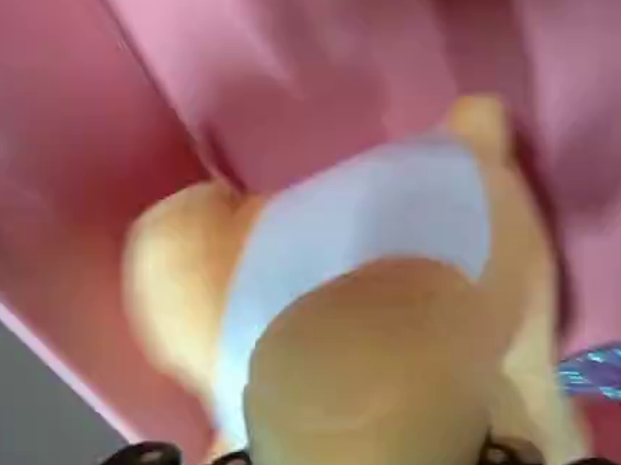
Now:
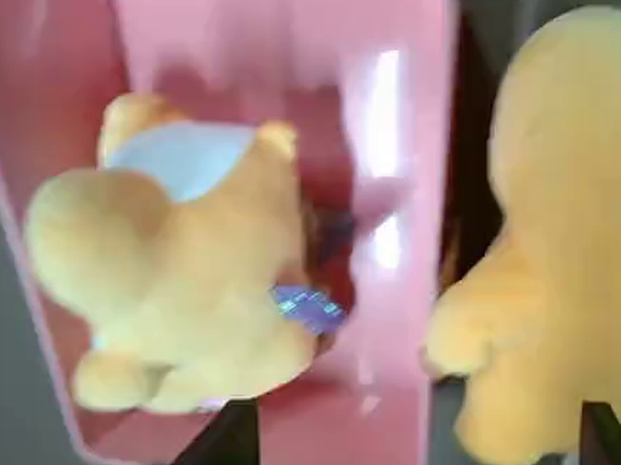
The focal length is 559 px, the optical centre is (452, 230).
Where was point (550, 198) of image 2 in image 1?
out of view
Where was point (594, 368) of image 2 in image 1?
out of view
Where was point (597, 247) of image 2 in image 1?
out of view
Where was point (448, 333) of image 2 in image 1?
out of view
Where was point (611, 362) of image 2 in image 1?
out of view
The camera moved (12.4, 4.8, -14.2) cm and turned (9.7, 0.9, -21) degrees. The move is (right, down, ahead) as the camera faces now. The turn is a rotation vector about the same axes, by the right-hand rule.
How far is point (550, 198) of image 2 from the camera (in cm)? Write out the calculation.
Match in image 1: out of view, so can't triangulate
Depth by eye ≈ 24.8 cm
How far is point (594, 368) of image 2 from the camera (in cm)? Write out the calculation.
Match in image 1: out of view, so can't triangulate
Depth by eye ≈ 26.5 cm
